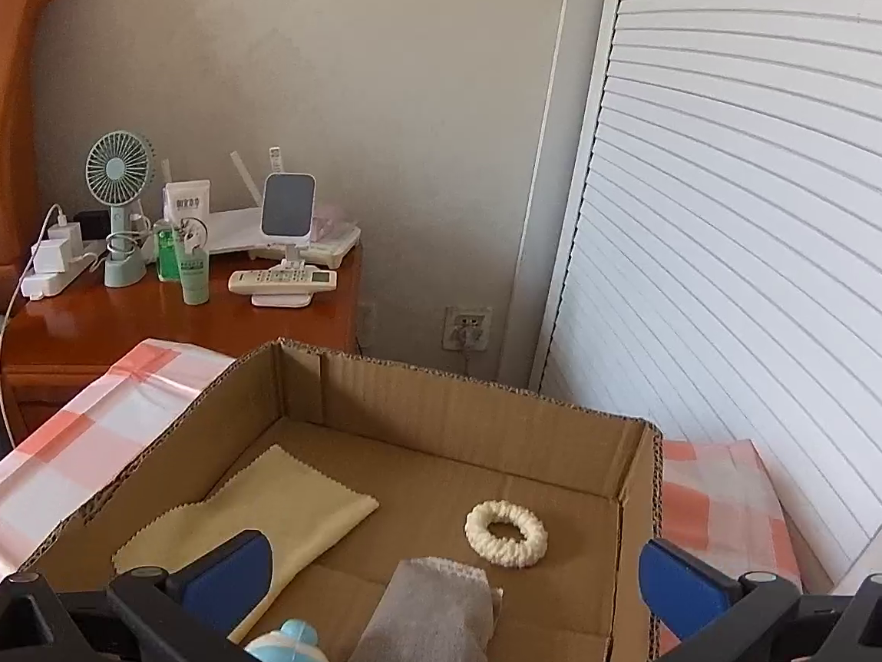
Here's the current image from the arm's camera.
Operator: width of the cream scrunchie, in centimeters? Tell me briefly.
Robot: Probably around 4.4 cm.
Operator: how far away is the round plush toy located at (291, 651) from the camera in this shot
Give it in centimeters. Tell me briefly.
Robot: It's about 20.5 cm away.
